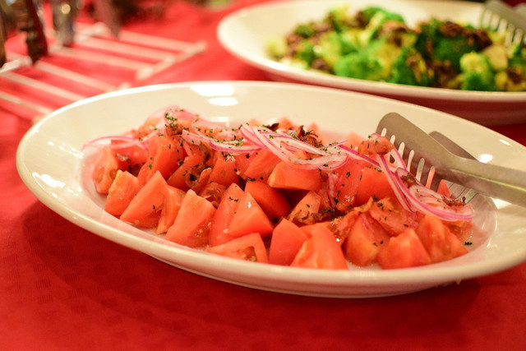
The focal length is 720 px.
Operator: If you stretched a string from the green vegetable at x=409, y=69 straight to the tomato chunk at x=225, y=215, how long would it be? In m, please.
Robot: 0.273 m.
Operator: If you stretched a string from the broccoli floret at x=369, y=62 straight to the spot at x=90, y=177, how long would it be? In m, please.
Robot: 0.288 m.
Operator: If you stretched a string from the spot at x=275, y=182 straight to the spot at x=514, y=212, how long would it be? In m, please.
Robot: 0.152 m.
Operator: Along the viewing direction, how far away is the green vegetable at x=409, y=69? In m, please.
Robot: 0.645 m.
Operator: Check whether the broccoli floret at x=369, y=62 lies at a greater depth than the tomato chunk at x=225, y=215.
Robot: Yep.
